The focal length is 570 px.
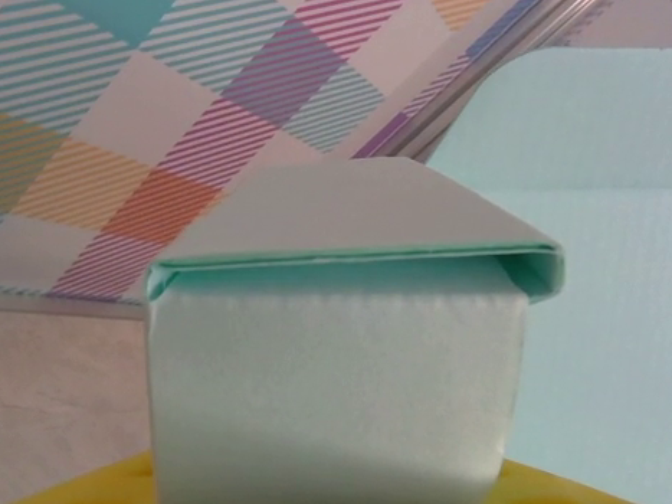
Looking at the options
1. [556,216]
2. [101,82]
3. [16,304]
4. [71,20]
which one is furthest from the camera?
[16,304]

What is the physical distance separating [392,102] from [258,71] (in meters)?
0.186

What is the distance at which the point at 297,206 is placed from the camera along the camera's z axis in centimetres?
8.0

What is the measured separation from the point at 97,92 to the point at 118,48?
3.9 cm

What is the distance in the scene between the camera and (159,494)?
0.062 m

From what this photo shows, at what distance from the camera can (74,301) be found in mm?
565

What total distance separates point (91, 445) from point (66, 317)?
133mm

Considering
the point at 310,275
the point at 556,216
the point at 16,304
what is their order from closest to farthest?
the point at 310,275 → the point at 556,216 → the point at 16,304

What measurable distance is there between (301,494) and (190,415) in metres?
0.016

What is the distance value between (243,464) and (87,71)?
394mm

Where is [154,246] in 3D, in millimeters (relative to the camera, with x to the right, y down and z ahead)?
(-190, -5, 585)

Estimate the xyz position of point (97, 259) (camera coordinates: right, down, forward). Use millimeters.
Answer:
(-238, 8, 551)

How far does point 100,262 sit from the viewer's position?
0.555m

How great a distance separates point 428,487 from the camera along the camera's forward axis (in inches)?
2.52

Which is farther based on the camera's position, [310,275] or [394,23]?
[394,23]

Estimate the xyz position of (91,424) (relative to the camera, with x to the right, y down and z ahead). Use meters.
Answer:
(-0.209, 0.147, 0.470)

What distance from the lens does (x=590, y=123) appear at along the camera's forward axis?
0.172m

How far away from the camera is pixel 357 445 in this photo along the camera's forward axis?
62 mm

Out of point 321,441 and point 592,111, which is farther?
point 592,111

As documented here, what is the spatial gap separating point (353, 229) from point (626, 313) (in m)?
0.140

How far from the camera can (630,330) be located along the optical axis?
17.5 cm

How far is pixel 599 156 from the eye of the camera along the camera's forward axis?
0.554 ft

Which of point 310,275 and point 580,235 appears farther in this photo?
point 580,235
